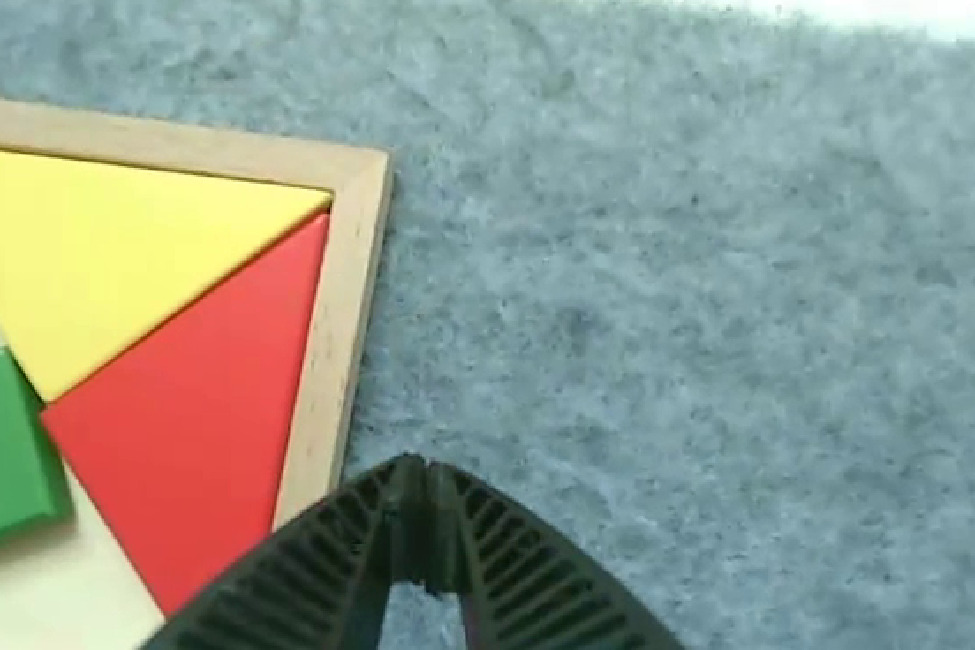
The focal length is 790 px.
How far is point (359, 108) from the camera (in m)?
0.169
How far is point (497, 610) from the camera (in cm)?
9.5
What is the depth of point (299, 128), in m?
0.169
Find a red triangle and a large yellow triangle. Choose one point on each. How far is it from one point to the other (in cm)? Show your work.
Red triangle: pixel (172, 435), depth ≈ 15.2 cm
Large yellow triangle: pixel (78, 253), depth ≈ 15.8 cm
Gap across the image ≈ 4.1 cm
Depth gap = 15.8 - 15.2 = 0.6 cm
Straight-line distance = √(gap across the image² + depth gap²) = √(4.1² + 0.6²) = 4.1 cm
